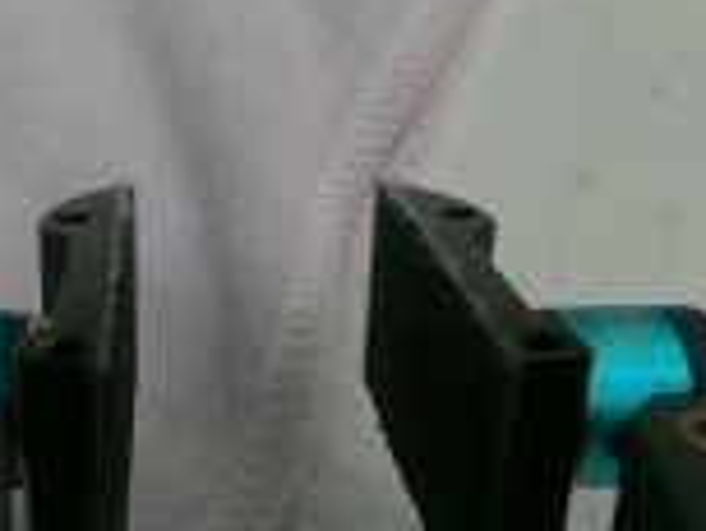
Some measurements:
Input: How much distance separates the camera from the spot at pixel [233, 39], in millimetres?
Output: around 159 millimetres
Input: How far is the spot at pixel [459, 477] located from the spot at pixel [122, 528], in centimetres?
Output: around 2.7 centimetres
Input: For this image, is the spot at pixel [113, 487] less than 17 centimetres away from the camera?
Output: yes
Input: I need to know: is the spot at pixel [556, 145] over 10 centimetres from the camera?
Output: yes
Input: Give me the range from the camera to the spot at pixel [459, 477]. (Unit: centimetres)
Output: around 8.4 centimetres
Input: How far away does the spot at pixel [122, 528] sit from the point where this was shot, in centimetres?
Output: around 8.0 centimetres
